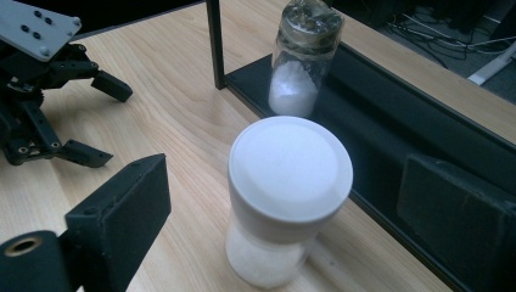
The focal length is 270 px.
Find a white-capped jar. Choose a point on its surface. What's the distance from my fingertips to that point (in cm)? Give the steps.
Where the fingertips would meet: at (278, 161), depth ≈ 11.2 cm
White-capped jar: at (286, 201), depth ≈ 13.2 cm
Forward = object depth - fingertip depth = 13.2 - 11.2 = 2.0 cm
Right of the fingertips ≈ 0.6 cm
Down from the fingertips ≈ 2.1 cm
Straight-line distance = √(forward² + right² + down²) = √(2.0² + 0.6² + 2.1²) = 3.0 cm
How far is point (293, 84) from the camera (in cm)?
27.2
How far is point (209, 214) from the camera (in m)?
0.246
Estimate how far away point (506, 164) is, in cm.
28.9
